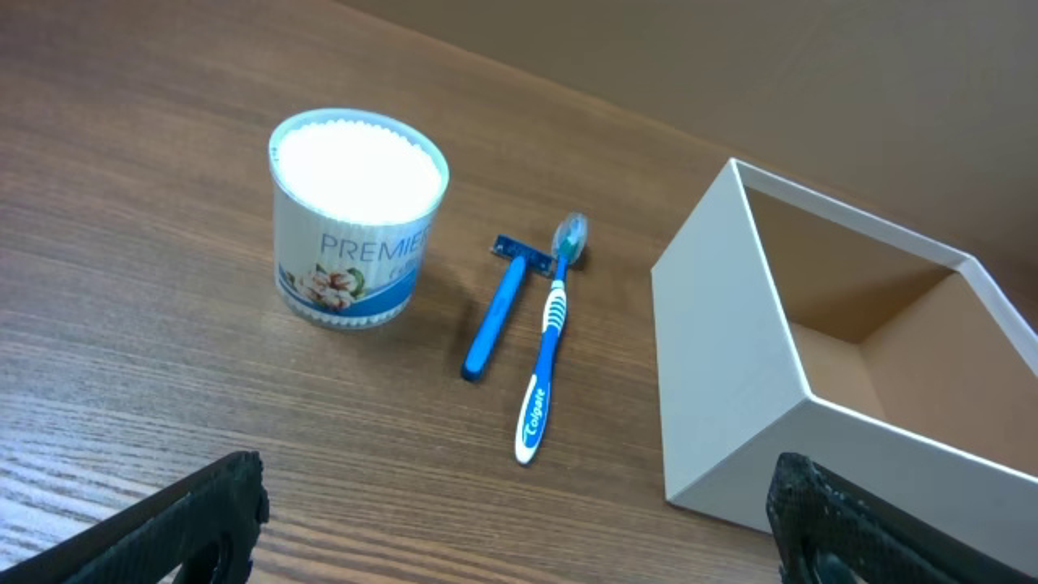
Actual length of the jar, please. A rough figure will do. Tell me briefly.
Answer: around 0.11 metres
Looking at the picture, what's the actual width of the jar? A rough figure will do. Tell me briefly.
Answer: Best guess: 0.07 metres.
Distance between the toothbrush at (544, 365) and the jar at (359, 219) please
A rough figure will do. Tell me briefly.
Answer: Approximately 0.13 metres.
